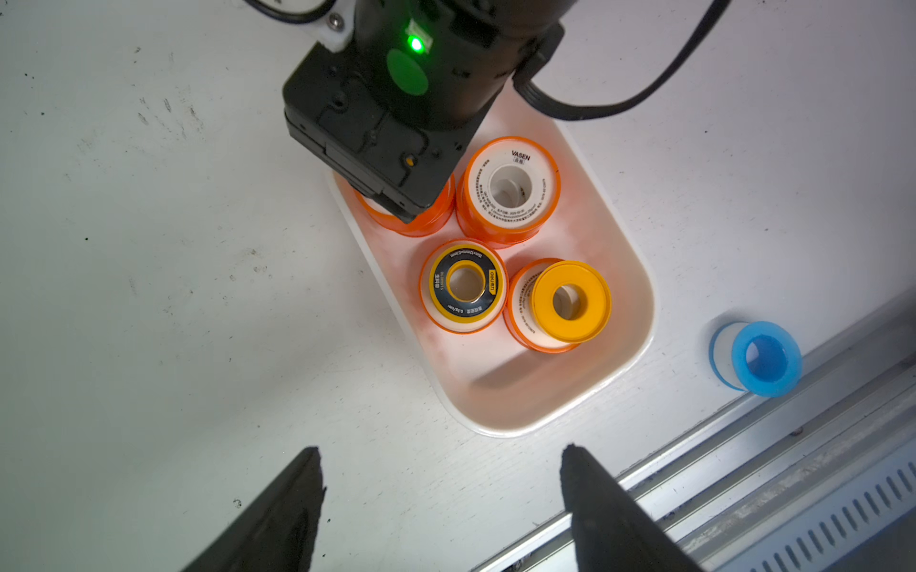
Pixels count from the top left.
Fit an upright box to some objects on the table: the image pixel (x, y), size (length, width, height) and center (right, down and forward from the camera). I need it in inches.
1. blue tape spool: [776, 370], [2.2, 2.0, 0.9], [9.3, 2.1, 10.3] in

